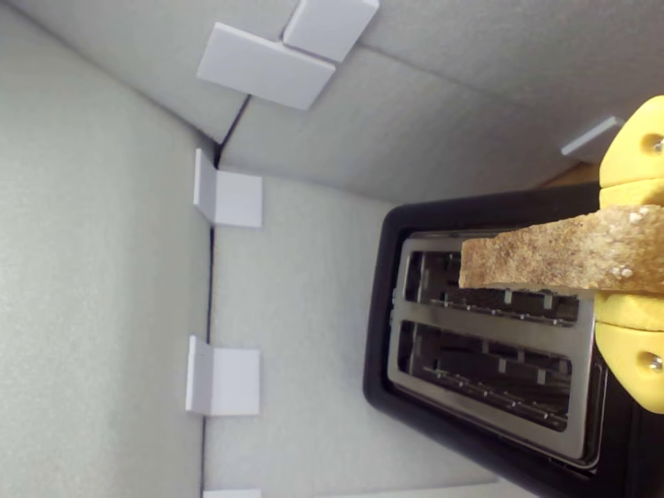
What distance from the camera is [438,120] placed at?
621mm

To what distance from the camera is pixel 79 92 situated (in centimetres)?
48.4

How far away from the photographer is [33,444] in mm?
357

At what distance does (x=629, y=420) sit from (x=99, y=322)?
1.315 feet

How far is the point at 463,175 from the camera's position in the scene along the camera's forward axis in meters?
0.739

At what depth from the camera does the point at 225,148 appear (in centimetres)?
67.8

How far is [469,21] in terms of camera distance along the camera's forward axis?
1.595 ft

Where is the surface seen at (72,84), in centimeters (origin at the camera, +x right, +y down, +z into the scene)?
(-24.0, -15.1, 47.8)

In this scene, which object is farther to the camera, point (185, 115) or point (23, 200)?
point (185, 115)

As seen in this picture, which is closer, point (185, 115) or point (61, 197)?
point (61, 197)

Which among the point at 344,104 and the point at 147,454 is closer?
the point at 147,454

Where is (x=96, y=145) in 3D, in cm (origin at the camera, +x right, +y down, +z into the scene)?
(-22.0, -9.7, 48.4)

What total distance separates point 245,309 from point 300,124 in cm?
23.7

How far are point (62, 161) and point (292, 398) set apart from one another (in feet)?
1.175

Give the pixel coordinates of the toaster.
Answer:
[496,346]

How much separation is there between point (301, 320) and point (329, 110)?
0.864 feet

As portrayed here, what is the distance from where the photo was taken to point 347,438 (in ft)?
2.047

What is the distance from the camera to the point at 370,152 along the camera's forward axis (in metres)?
0.683
